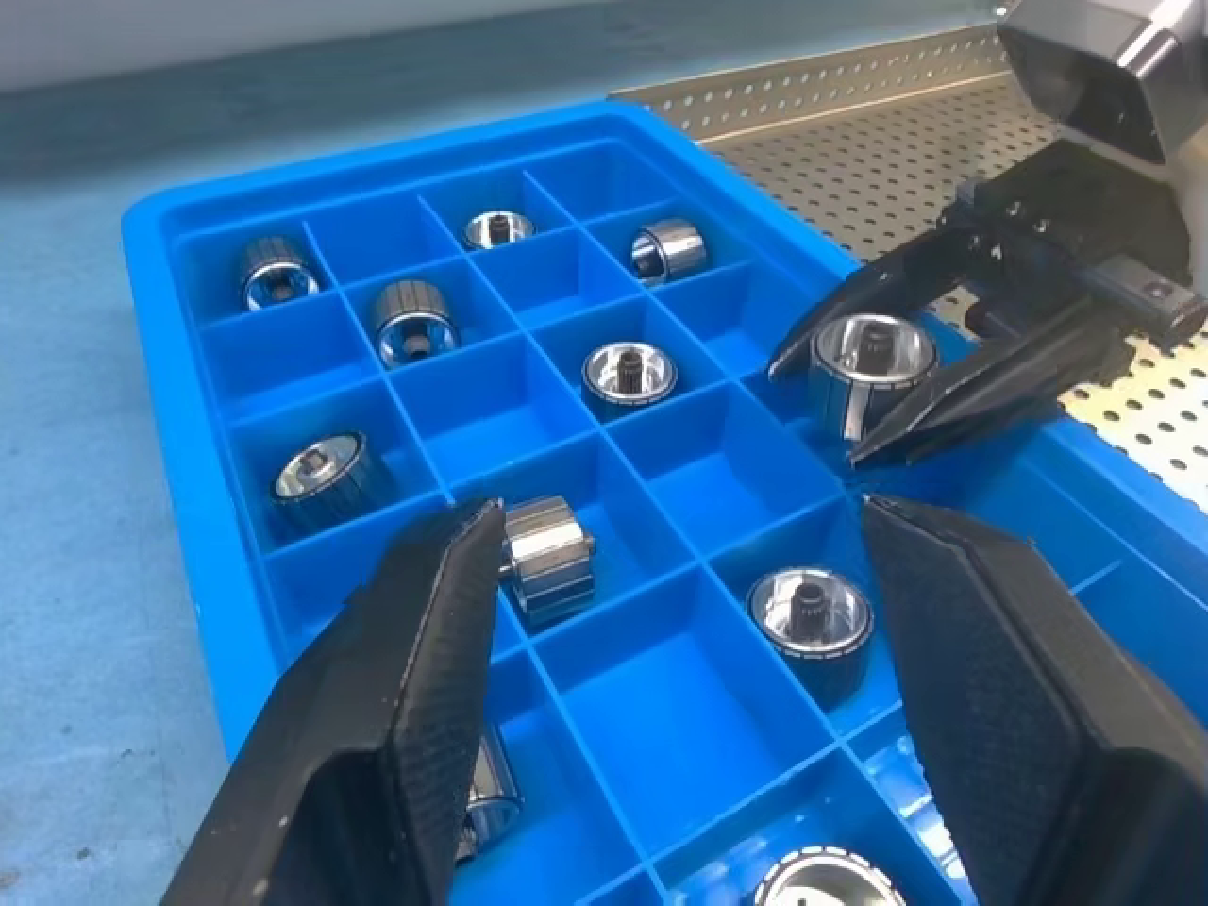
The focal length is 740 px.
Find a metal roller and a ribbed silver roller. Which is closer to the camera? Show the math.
Metal roller: pixel (871, 359), depth ≈ 22.2 cm
Ribbed silver roller: pixel (412, 319), depth ≈ 27.5 cm
Comparison: 22.2 < 27.5
Closer to the camera: metal roller
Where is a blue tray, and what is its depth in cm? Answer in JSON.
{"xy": [676, 763], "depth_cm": 19.2}
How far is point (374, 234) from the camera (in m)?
0.321
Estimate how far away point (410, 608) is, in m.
0.072
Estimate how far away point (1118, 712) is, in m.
0.060
